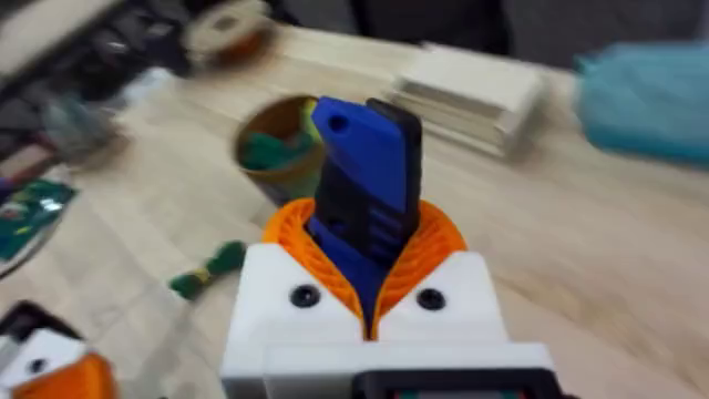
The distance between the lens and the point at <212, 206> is 632 millimetres.
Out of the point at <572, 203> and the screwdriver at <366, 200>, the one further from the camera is the point at <572, 203>.
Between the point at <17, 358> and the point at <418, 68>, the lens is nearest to the point at <17, 358>.
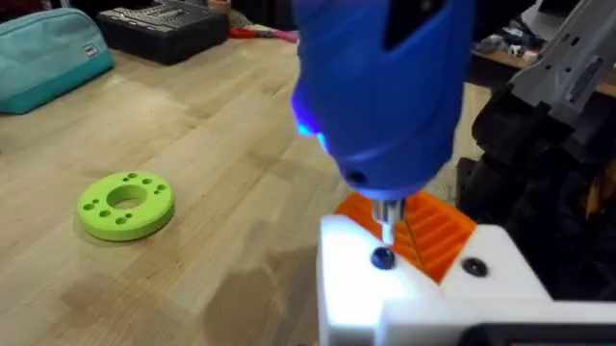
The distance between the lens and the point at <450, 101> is 123 millimetres.
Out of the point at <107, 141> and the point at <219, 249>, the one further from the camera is the point at <107, 141>.
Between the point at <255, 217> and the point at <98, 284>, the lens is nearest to the point at <98, 284>.
